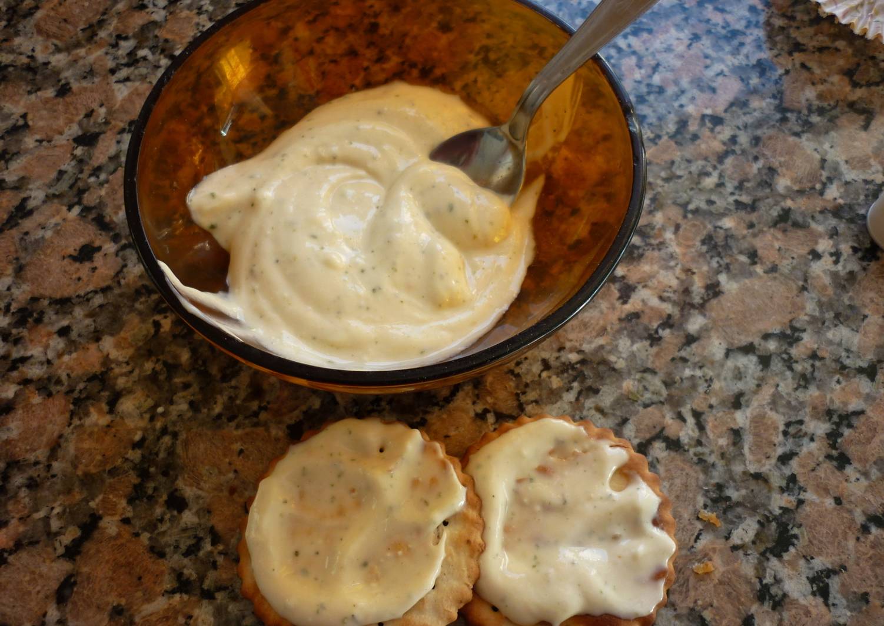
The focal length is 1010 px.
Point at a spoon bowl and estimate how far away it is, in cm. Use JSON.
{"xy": [486, 159], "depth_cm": 29.1}
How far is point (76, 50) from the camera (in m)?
0.328
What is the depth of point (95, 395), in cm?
27.6
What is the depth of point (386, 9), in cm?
29.7
